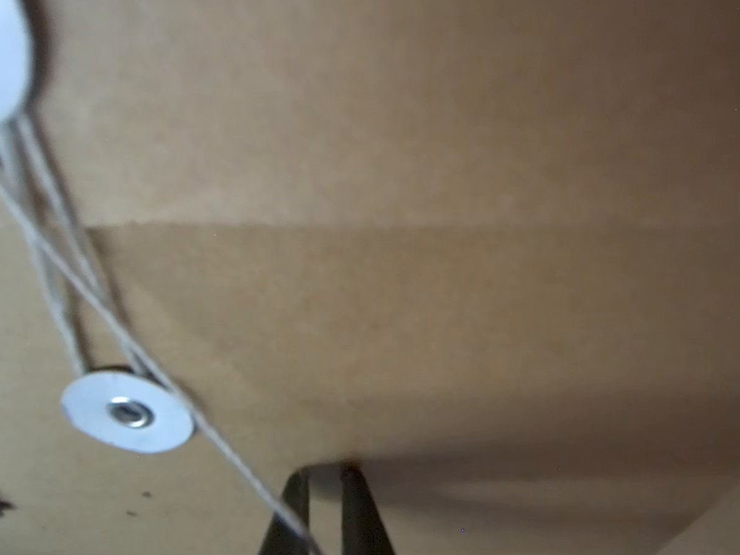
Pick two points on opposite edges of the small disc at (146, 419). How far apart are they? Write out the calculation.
Real size ≈ 2.5 cm
Edges: (67, 387), (190, 437)
Size in the image = √((190 - 67)² + (437 - 387)²) = 133 px
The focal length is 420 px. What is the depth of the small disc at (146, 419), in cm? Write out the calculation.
Distance = focal length × real size / size in the image = 420 × 2.5 / 133 = 7.9 cm
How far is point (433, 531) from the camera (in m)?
0.11
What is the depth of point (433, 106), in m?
0.04
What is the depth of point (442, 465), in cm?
8.5
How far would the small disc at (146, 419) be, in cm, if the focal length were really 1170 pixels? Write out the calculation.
Distance = focal length × real size / size in the image = 1170 × 2.5 / 133 = 22.0 cm
